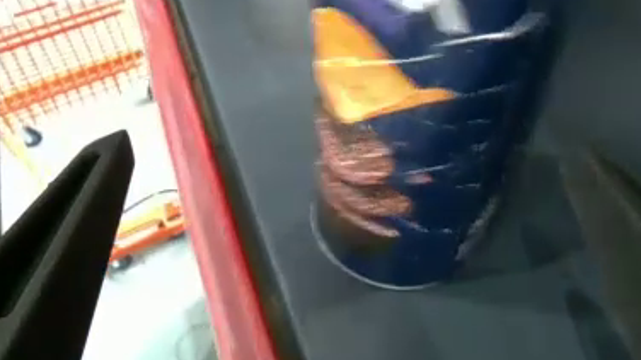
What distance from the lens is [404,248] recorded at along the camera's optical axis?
0.19m

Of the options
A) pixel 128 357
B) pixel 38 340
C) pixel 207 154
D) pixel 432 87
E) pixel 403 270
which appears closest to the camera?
pixel 38 340

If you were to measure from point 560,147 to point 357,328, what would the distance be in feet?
0.42

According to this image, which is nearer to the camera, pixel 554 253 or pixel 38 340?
pixel 38 340

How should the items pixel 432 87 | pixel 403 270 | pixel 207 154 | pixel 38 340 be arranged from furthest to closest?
pixel 207 154 → pixel 403 270 → pixel 432 87 → pixel 38 340

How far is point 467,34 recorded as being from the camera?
0.389 feet

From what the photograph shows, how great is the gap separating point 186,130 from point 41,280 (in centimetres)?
19.3

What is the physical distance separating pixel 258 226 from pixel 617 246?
15.3 centimetres

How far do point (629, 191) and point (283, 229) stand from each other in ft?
0.49

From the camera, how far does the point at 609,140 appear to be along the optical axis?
0.26 meters

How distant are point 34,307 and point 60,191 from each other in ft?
0.09

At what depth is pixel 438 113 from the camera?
136mm

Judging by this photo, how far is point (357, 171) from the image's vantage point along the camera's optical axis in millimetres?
164

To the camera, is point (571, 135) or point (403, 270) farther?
point (571, 135)

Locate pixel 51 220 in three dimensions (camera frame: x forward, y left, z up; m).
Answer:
(0.094, 0.046, -0.007)

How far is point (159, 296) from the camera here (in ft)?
3.92

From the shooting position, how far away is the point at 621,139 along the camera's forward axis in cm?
25.4

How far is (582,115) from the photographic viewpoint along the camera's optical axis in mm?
264

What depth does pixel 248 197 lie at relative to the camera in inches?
9.45

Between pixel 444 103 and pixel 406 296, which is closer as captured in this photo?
pixel 444 103

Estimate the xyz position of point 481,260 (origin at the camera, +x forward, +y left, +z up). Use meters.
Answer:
(0.221, -0.063, -0.031)

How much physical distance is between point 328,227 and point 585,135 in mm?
134

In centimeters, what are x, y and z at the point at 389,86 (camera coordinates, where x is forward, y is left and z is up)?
(13.4, -1.7, 2.3)
